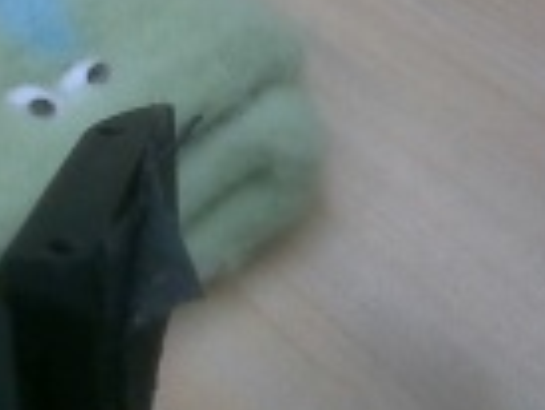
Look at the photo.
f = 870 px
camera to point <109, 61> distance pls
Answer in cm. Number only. 14.7
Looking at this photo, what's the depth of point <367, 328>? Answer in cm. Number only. 14.8
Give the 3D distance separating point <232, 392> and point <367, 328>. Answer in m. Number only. 0.025
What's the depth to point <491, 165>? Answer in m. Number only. 0.157
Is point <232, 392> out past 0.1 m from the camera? yes
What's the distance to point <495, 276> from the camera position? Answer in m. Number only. 0.149
